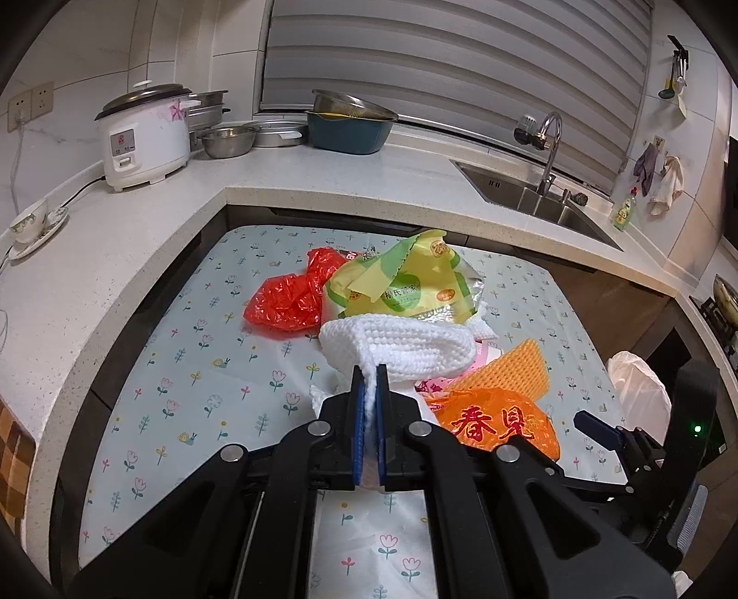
[request] Of the blue basin located at (348, 132) and point (485, 234), which sits deeper in the scene?
[reply] the blue basin located at (348, 132)
[request] What's the distance from my viewpoint to the red plastic bag located at (291, 300) in meters?
[reply] 0.314 m
[request] What distance is point (149, 305) from the camera at in meters?
[reply] 0.296 m
[request] whats closer to the camera point (365, 340) or point (590, 254)
[reply] point (365, 340)
[request] Less than 0.7 m from the camera: is that where point (276, 203) is?
[reply] yep
[request] When you look at this photo, can you tell me which of the two, the white knitted cloth located at (401, 343) or point (252, 215), is positioned farther away from the camera that took it?
[reply] point (252, 215)
[request] Depth reading at point (193, 419) in meters?
[reply] 0.225 m
[request] Estimate the true distance between the white knitted cloth located at (401, 343) and the blue basin located at (348, 132). Measure in meters.
[reply] 0.713 m
